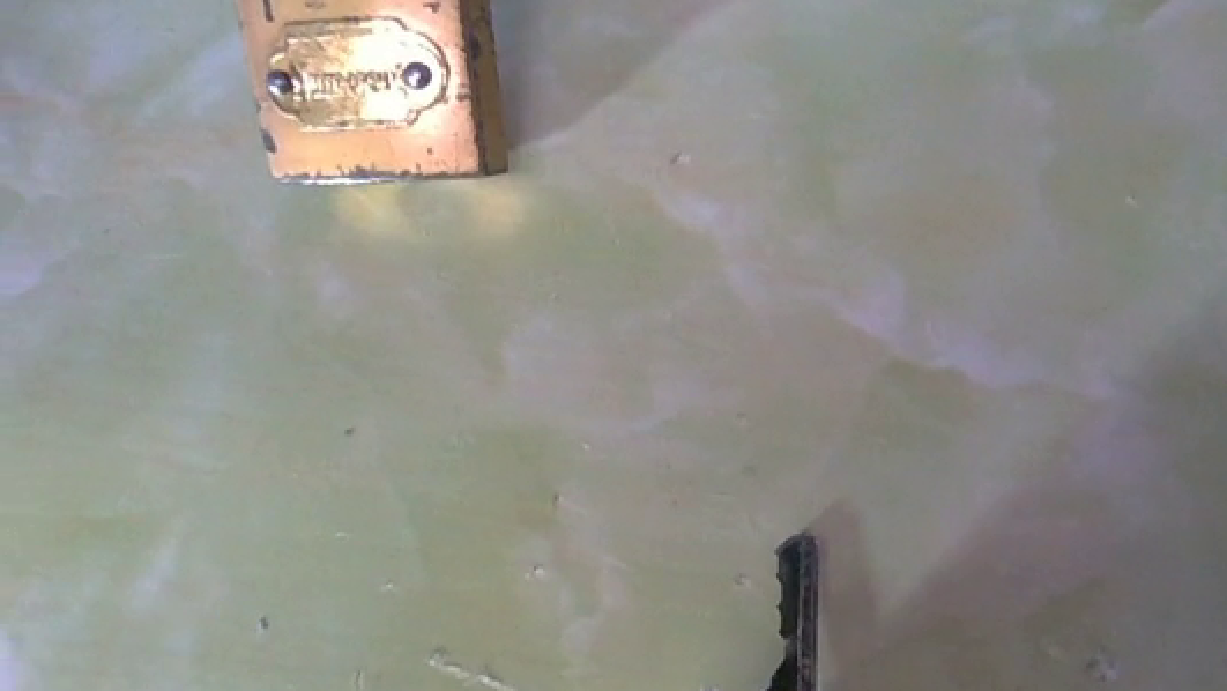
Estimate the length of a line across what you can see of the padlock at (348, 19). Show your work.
Real size ≈ 3.0 cm
Opposite edges: (243, 31), (489, 4)
Size in the image = √((489 - 243)² + (31 - 4)²) = 247 px
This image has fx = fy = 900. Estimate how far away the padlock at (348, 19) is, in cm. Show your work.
Distance = focal length × real size / size in the image = 900 × 3.0 / 247 = 10.9 cm
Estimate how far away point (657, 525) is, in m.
0.106
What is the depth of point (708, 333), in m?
0.109
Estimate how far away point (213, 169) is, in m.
0.126
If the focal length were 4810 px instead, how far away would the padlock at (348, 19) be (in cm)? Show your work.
Distance = focal length × real size / size in the image = 4810 × 3.0 / 247 = 58.4 cm
